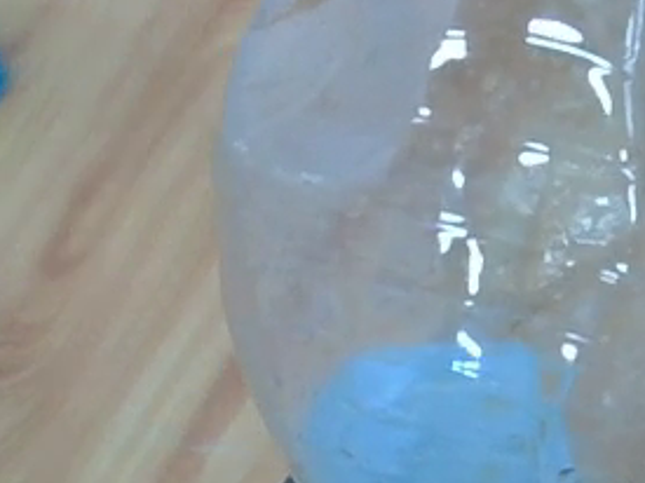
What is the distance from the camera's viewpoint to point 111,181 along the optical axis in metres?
0.410

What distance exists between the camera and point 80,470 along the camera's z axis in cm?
36.0

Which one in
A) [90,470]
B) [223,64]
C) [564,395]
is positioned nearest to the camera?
[564,395]

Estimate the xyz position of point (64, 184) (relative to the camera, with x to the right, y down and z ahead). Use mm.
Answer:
(-99, -21, 416)

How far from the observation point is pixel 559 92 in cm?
7.2

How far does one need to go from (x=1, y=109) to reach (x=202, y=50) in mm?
88

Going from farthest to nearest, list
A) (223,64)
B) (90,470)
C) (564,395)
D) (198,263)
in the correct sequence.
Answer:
(223,64) > (198,263) > (90,470) > (564,395)

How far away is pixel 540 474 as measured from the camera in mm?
68

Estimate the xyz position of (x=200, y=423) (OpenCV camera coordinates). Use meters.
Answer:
(-0.042, 0.064, 0.355)

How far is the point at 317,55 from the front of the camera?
0.082 meters

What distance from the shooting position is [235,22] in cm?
42.7

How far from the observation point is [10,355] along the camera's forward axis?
38.9 cm

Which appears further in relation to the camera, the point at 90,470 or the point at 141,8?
the point at 141,8

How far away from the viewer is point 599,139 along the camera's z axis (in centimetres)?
7.1

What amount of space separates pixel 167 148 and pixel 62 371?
9.5 cm

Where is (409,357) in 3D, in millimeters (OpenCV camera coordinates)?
(6, 8, 71)

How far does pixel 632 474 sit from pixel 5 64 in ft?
1.374

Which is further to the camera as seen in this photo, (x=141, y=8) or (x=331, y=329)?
(x=141, y=8)

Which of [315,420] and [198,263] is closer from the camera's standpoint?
[315,420]

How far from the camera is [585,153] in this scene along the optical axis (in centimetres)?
7.0

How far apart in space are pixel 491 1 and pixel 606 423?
0.032 meters

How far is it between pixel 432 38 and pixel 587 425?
0.030m
